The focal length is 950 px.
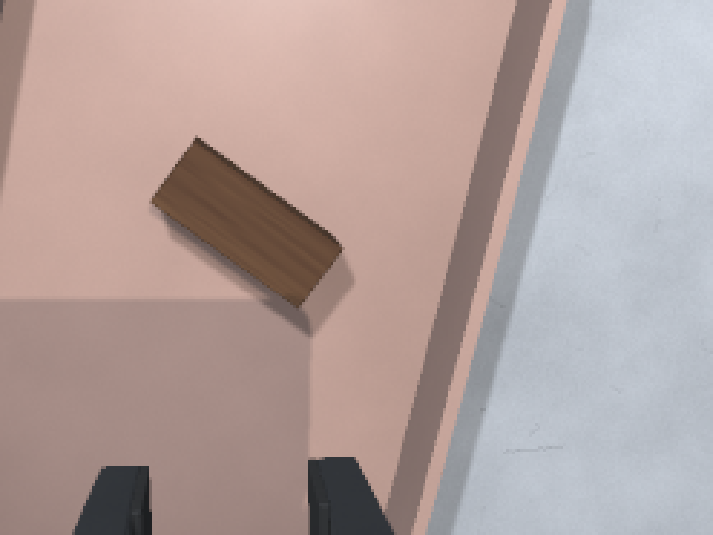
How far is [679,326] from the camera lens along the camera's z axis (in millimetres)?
282

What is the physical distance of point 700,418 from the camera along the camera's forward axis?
0.947 feet

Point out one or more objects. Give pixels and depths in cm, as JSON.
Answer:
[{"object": "tray", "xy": [300, 61], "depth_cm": 24.8}, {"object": "block", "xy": [248, 222], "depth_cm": 23.8}]

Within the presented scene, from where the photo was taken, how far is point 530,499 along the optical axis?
11.31 inches

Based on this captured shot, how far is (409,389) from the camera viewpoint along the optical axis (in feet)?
0.892

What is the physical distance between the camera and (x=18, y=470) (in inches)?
10.31

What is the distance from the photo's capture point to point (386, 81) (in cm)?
25.3

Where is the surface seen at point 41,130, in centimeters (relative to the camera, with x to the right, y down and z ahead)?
(-8.3, -3.6, 24.3)

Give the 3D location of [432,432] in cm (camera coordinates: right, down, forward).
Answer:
(1.9, 4.2, 24.9)

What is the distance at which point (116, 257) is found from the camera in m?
0.253

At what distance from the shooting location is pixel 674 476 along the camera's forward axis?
11.47 inches
